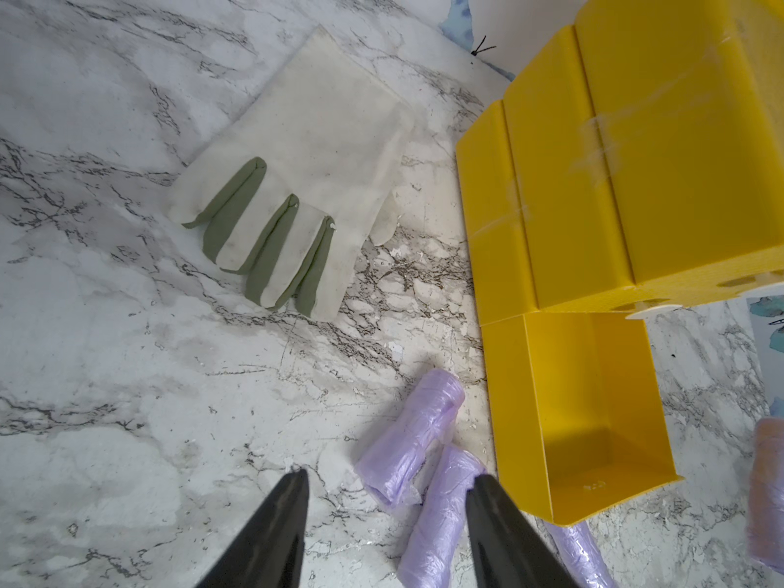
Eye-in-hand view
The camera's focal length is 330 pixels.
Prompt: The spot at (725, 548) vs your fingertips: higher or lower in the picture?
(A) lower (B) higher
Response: A

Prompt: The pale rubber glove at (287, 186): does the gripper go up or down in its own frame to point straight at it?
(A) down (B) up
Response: B

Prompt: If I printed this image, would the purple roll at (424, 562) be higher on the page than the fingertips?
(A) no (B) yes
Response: A

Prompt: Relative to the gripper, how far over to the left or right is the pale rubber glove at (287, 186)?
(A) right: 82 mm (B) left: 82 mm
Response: B

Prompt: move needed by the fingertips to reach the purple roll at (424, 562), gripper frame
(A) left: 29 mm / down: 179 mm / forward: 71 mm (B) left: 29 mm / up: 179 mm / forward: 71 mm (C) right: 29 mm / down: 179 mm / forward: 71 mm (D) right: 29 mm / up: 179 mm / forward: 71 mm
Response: C

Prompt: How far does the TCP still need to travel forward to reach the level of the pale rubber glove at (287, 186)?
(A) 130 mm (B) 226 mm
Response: B

